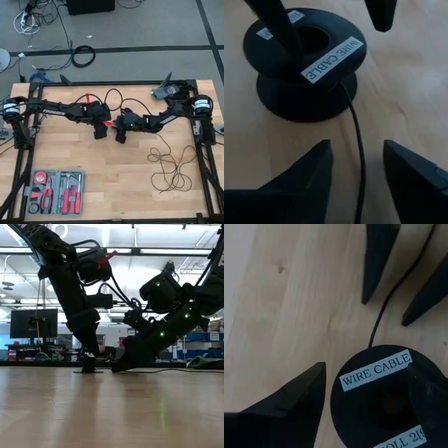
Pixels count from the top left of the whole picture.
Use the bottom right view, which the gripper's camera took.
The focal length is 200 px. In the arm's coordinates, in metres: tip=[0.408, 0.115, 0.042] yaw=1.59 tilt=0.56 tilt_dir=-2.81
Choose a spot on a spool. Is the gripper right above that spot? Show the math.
Spool: at (387, 392)
Where the gripper would land: (369, 372)
Offset right in the image ≈ 0.010 m
Offset up in the image ≈ -0.012 m
Image right, in the arm's axes = (cos(yaw), sin(yaw)) = (cos(1.59), sin(1.59)) = (-0.019, 1.000)
Image up, in the arm's axes = (-sin(yaw), cos(yaw)) = (-1.000, -0.019)
Move = offset right × image right + offset up × image up = 0.010 × (-0.019, 1.000) + (-0.012) × (-1.000, -0.019) = (0.012, 0.010) m
New position = tip + move = (0.408, 0.115) + (0.012, 0.010) = (0.420, 0.125) m
Distance to move = √(0.012² + 0.010²) = 0.016 m
Lined up (within 0.02 m)? 0.016 < 0.02, so yes
